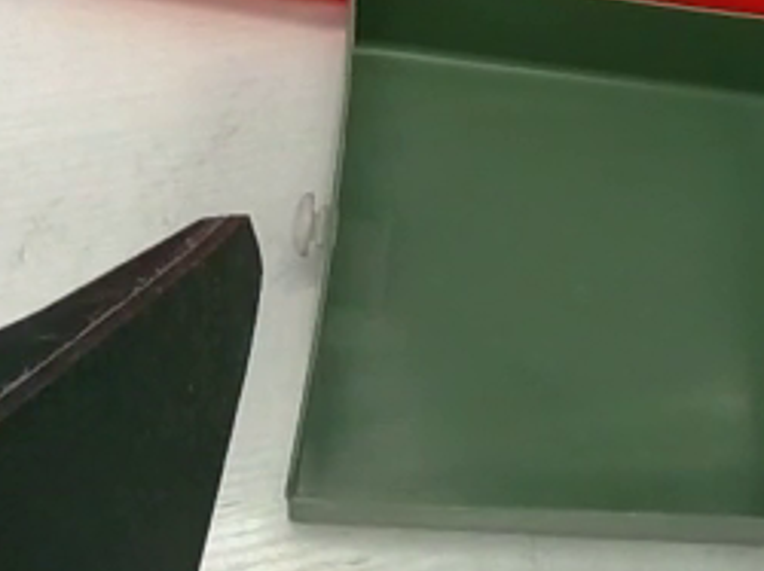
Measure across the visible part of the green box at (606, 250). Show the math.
Real span ≈ 18.7 cm
Edges: (569, 531), (640, 2)
Apparent span = √((640 − 569)² + (531 − 2)²) = 534 px
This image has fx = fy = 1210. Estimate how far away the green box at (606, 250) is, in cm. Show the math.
Distance from the camera = focal length × real span / apparent span = 1210 × 18.7 / 534 = 42.4 cm
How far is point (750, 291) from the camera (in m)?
0.460
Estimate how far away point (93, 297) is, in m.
0.114
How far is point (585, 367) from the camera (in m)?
0.434
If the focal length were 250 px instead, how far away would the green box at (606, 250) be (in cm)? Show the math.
Distance from the camera = focal length × real span / apparent span = 250 × 18.7 / 534 = 8.8 cm
